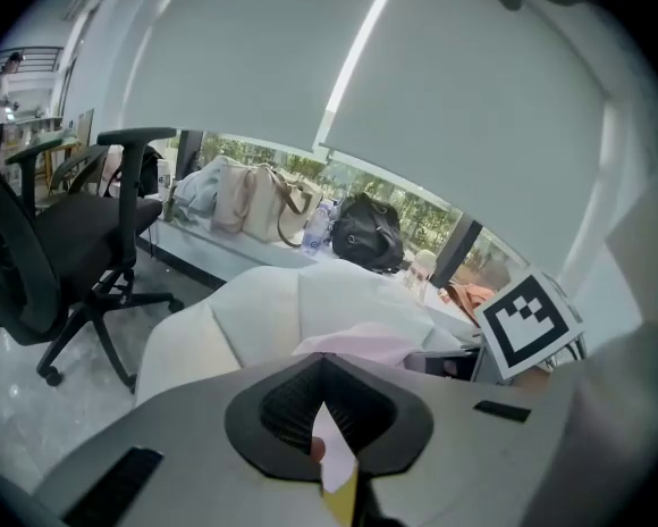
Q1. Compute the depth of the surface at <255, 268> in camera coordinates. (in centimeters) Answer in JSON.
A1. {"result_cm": 44.0}

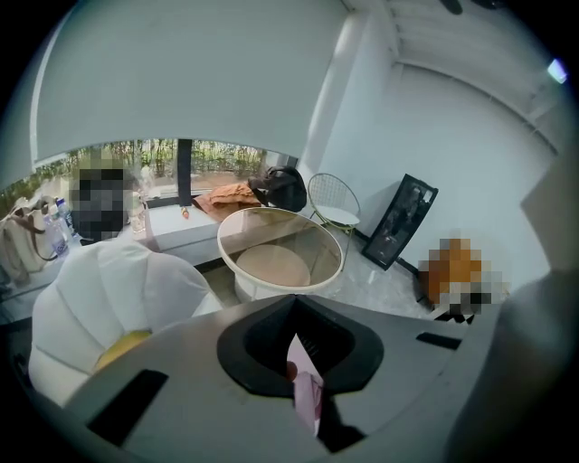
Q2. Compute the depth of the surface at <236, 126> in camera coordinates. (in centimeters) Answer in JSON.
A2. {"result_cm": 63.6}

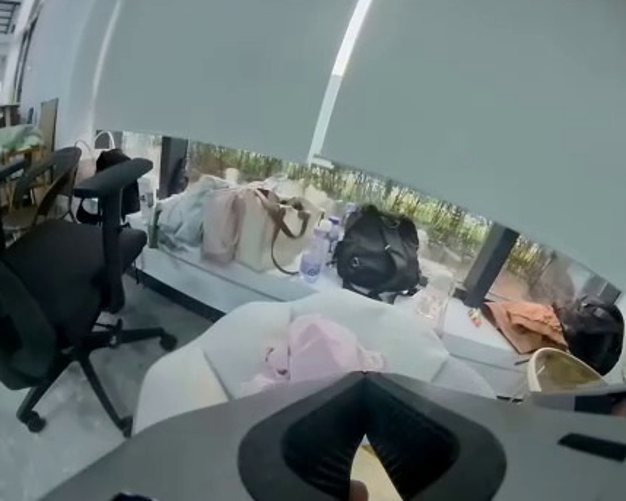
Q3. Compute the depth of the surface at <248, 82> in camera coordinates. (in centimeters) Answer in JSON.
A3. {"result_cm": 76.9}

